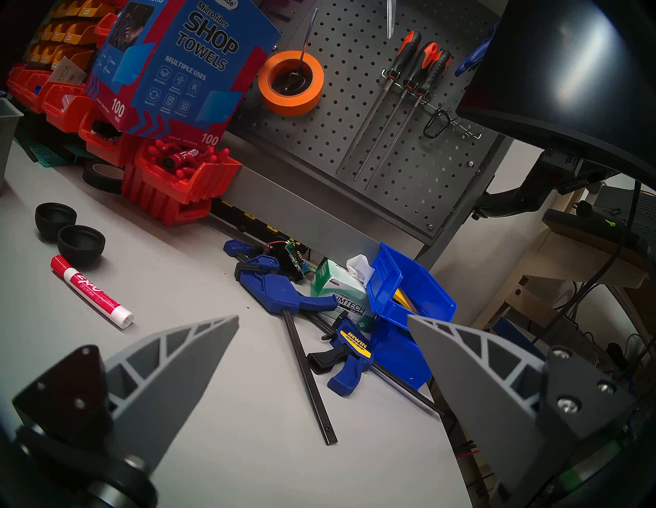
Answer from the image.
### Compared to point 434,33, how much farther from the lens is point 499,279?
10.2 inches

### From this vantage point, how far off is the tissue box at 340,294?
17.8 inches

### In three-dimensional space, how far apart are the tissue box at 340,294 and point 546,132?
14.7 inches

